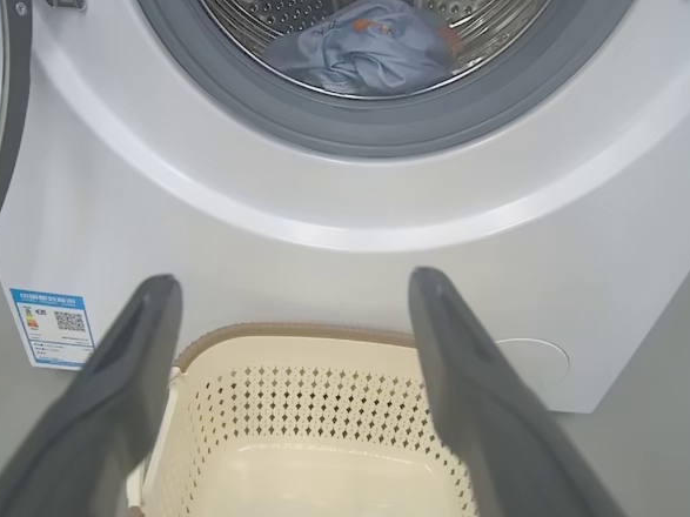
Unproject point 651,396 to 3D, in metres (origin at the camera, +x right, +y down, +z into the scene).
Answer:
(0.331, 0.147, 0.660)

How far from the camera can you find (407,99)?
1.414 ft

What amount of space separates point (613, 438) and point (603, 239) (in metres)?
0.26

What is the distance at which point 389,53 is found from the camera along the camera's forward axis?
0.44 m

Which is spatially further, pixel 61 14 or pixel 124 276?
pixel 124 276

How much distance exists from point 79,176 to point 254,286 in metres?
0.16

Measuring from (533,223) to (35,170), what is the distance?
1.213 feet

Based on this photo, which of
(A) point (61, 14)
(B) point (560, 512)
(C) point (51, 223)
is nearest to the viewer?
(B) point (560, 512)

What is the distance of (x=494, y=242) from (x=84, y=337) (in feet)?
1.24

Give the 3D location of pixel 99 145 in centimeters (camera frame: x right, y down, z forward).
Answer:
(-17.1, -7.8, 38.7)

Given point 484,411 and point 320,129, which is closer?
point 484,411

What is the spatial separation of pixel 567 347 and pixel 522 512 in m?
0.51

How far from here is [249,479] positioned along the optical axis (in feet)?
1.81

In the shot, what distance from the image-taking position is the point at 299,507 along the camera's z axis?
1.777 feet

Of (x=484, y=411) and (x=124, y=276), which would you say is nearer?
(x=484, y=411)

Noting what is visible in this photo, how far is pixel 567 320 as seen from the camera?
1.697 ft

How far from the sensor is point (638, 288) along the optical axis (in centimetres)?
49.1

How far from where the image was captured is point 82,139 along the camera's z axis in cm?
38.3

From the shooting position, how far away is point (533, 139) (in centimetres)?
41.1

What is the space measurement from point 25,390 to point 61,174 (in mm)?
282

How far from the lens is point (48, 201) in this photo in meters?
0.42

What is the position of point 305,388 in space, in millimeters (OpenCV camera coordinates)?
(-36, 117, 541)

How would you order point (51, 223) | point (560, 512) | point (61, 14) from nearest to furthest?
1. point (560, 512)
2. point (61, 14)
3. point (51, 223)
